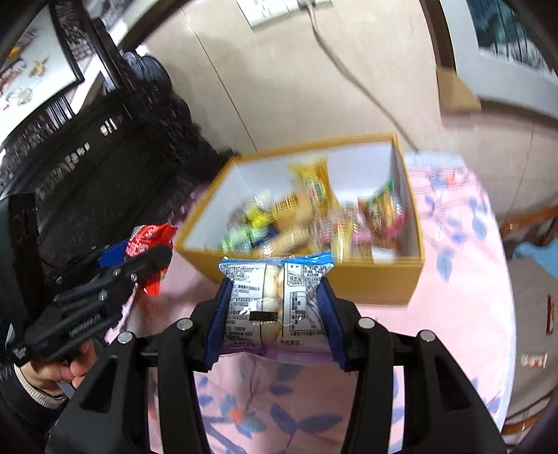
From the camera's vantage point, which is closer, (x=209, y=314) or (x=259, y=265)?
(x=209, y=314)

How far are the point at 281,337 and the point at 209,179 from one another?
1.793 ft

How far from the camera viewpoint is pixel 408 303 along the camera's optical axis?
0.231 meters

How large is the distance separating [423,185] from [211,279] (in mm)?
440

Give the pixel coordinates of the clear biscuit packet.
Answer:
[276,300]

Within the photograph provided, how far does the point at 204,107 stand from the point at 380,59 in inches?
17.32

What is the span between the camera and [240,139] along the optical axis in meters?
0.538

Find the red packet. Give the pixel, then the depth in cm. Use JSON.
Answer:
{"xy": [150, 241], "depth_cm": 14.9}

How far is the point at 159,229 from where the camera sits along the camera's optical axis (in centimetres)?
15.2

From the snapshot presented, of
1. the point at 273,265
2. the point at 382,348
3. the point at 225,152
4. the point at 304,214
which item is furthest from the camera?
the point at 225,152

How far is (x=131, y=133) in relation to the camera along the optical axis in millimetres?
413

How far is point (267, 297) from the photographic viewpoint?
106mm

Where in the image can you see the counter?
[453,314]

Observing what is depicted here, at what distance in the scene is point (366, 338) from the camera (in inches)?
2.77

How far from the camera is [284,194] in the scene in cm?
46.2

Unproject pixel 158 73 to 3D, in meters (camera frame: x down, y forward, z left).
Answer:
(-0.350, 0.333, 0.268)

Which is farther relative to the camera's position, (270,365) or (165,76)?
(165,76)

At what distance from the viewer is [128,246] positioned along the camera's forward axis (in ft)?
0.501

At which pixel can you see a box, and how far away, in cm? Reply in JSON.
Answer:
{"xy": [377, 283], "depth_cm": 19.6}

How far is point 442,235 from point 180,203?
22.93 inches

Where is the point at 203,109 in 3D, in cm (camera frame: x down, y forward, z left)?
(-31.9, 48.5, 19.5)
